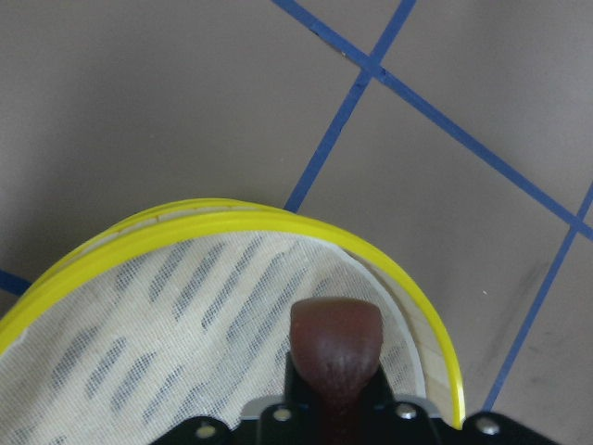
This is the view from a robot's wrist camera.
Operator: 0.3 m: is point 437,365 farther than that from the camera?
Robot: Nope
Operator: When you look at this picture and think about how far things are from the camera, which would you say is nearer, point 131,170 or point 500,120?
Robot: Point 131,170
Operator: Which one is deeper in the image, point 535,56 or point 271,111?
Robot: Point 535,56
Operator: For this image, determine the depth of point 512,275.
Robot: 0.369 m
